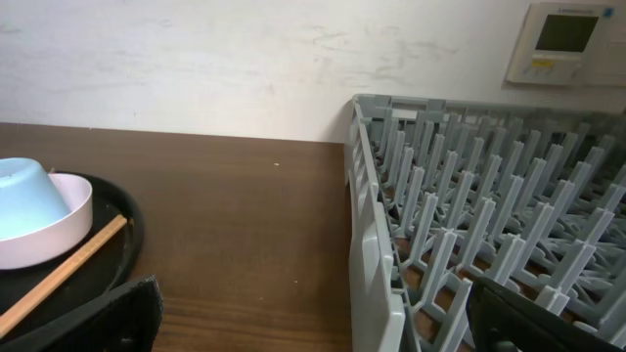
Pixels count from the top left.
[request] If an object sitting exactly at the photo's centre swapped places with the bowl located at (31, 248), which way would the bowl located at (31, 248) move, left or right?
[reply] right
[request] If this photo were rotated 180 degrees, which side would the bowl located at (31, 248) be on, left or right?
[reply] right
